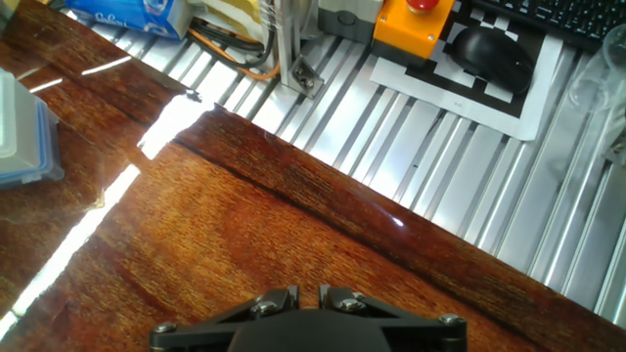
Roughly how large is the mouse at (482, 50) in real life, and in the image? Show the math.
True size ~ 10.3 cm
Edges: (455, 38), (533, 74)
Size in pixels = sqrt((533 - 455)**2 + (74 - 38)**2) = 86 px
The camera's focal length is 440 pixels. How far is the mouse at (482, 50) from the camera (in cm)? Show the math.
Distance = focal length * true size / size in pixels = 440 * 10.3 / 86 = 52.7 cm
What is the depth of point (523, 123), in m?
0.54
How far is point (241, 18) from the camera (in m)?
0.51
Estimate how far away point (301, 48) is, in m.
0.56
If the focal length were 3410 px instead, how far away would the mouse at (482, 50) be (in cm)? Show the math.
Distance = focal length * true size / size in pixels = 3410 * 10.3 / 86 = 408.4 cm
